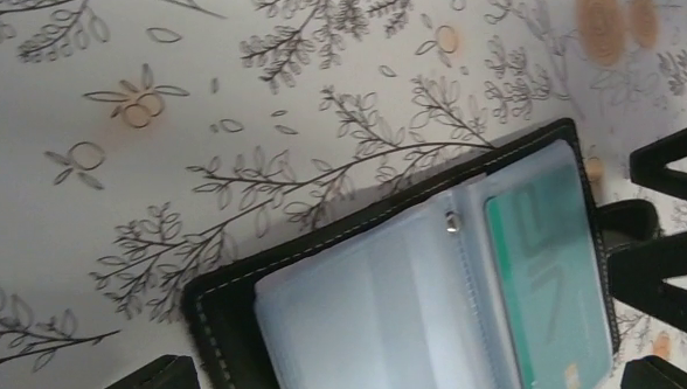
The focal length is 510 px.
How much distance separates the camera from the point at (310, 152)? Report lengths in mm. Roughly is fine. Write numbers in words. one hundred thirty-four millimetres
I'd like the distance from the camera to the point at (527, 247). Report lengths in mm. Roughly is fine. Write numbers in words. one hundred sixty-three millimetres
Find the depth of the point at (497, 379). Report lengths in mm. Roughly is fine. Write numbers in words. one hundred fifty-eight millimetres
Give me the depth of the point at (335, 137). Report lengths in mm. Roughly is fine. Write numbers in words. one hundred thirty-eight millimetres
